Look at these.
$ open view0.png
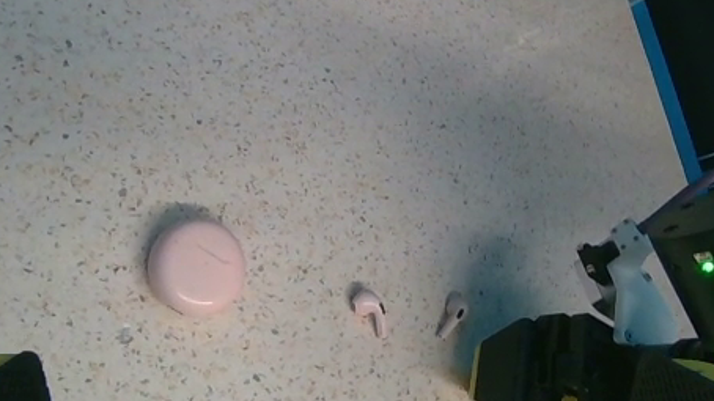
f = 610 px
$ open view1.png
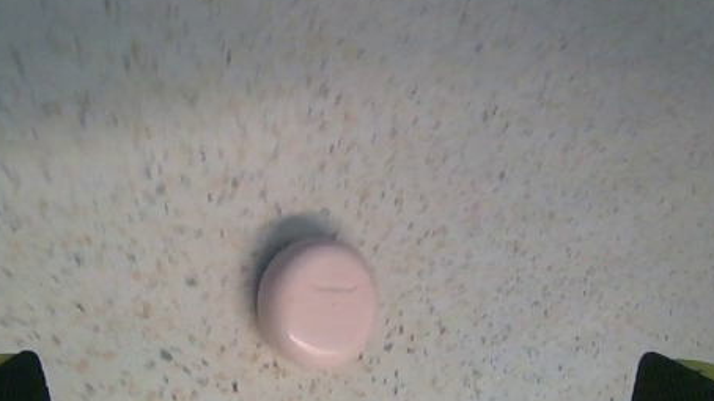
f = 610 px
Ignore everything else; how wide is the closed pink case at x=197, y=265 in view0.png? Approximately 4.8 cm.
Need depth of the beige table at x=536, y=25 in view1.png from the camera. About 35.3 cm from the camera.
